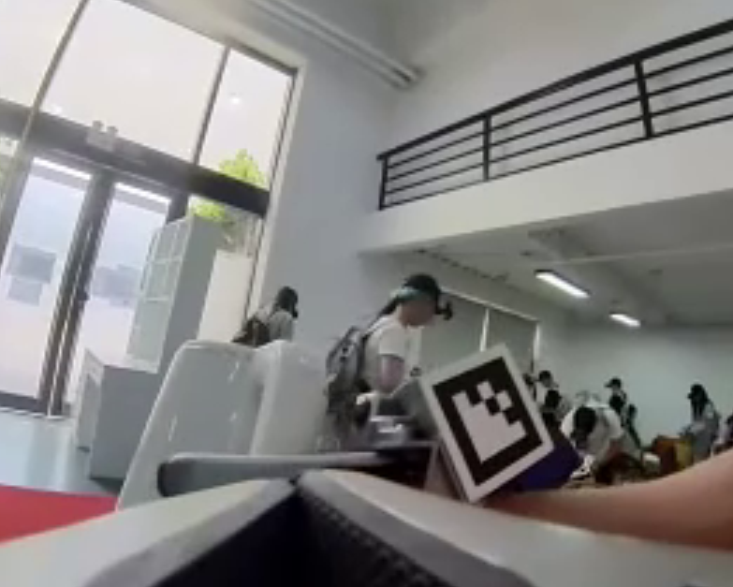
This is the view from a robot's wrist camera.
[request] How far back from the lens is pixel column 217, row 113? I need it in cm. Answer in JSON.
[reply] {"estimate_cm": 383.1}
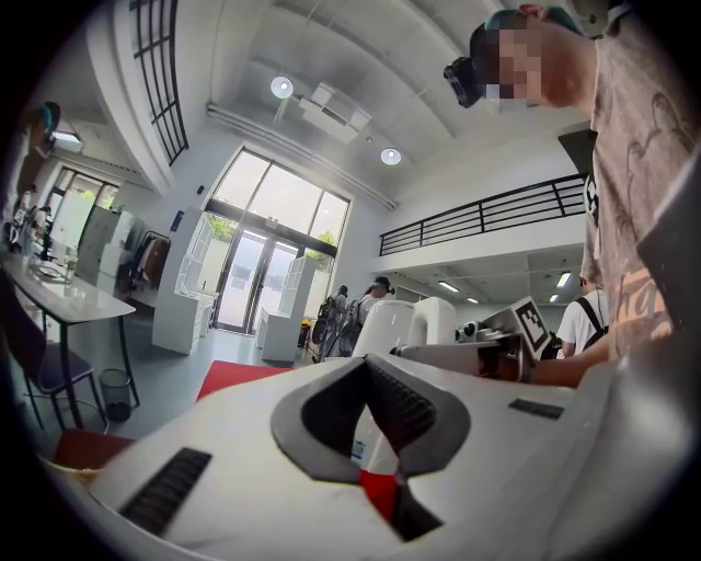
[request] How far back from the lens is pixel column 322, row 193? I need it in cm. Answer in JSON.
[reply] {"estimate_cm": 415.7}
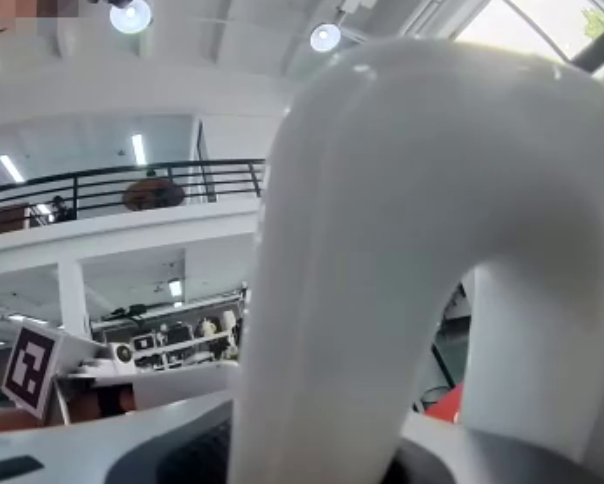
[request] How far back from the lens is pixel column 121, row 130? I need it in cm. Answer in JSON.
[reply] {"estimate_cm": 410.8}
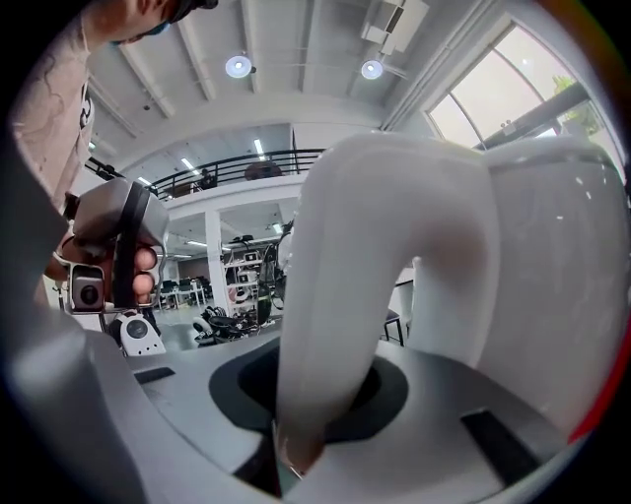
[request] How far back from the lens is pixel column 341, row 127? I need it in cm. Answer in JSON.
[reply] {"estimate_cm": 317.9}
